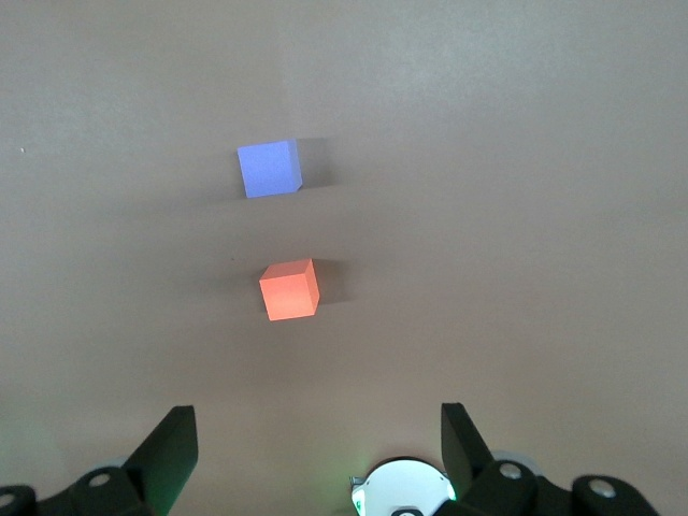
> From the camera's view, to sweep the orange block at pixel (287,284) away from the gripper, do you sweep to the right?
no
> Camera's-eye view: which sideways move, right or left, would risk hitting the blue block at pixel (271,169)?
left
